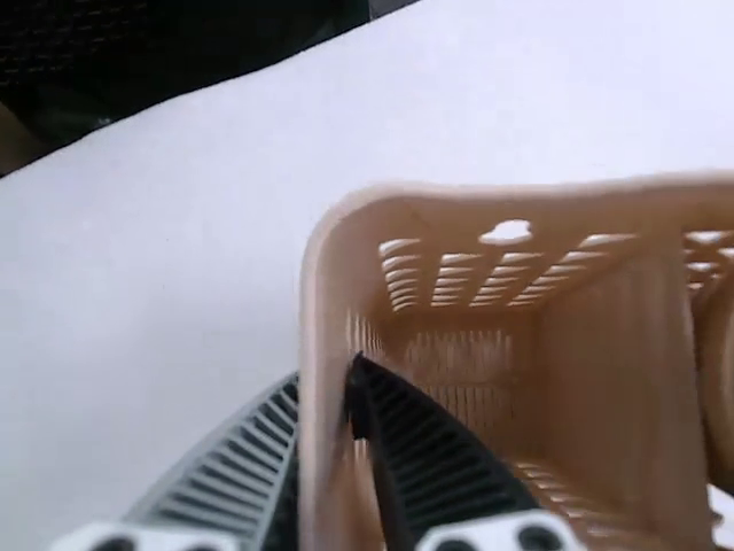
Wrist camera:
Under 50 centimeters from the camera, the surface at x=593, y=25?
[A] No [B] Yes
[B] Yes
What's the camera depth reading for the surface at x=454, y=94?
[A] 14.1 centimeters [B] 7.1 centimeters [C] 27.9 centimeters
[C] 27.9 centimeters
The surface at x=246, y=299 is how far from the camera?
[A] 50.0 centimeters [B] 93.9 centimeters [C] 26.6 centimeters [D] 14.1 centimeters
[C] 26.6 centimeters
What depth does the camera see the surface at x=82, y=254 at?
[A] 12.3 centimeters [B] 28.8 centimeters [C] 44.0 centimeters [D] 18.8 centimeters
[B] 28.8 centimeters
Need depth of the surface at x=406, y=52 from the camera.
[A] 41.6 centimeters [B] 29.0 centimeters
[B] 29.0 centimeters
